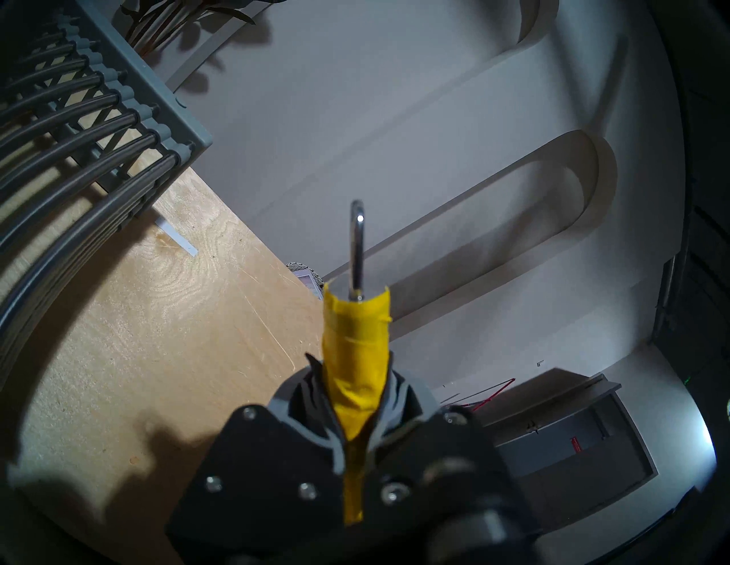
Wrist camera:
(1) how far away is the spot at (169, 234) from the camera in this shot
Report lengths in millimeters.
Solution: about 222 millimeters
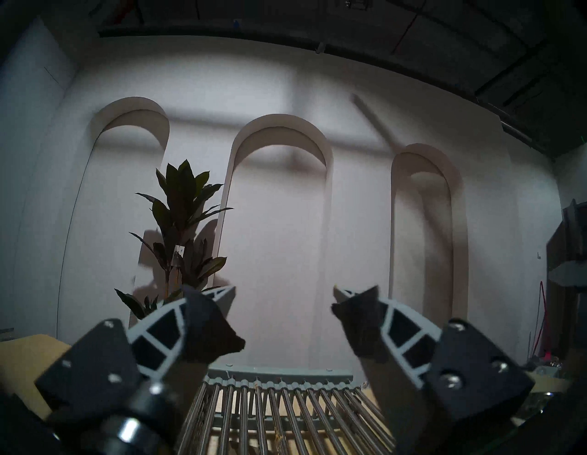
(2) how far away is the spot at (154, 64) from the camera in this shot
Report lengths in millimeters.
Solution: about 1693 millimeters
